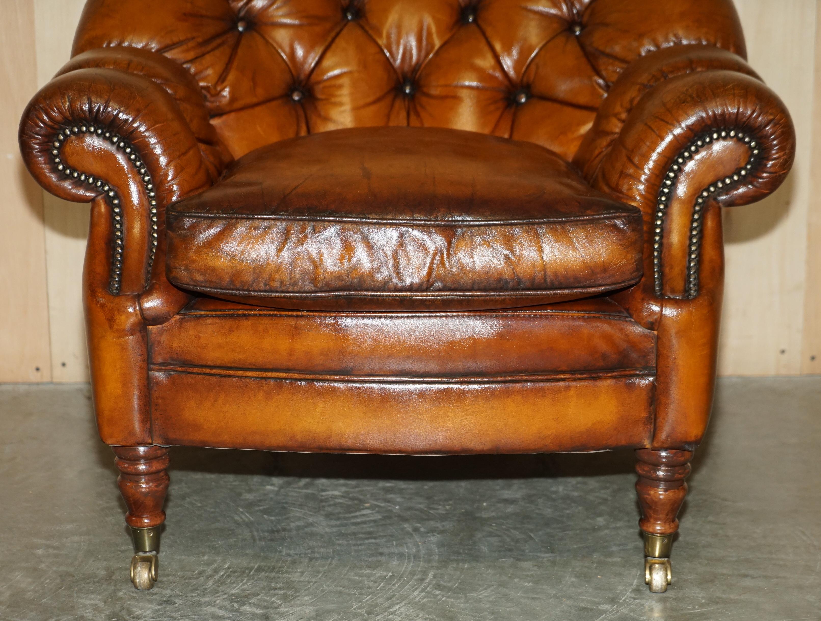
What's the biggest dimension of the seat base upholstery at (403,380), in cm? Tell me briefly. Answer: The real-world length of the seat base upholstery at (403,380) comes to approximately 53 cm.
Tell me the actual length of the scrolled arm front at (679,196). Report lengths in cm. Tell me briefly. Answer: Tip to tip, the scrolled arm front at (679,196) measures about 43 cm.
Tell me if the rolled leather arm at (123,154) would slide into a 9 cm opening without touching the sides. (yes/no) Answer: No.
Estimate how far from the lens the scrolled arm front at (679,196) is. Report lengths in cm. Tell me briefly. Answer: The scrolled arm front at (679,196) is at a depth of 143 cm.
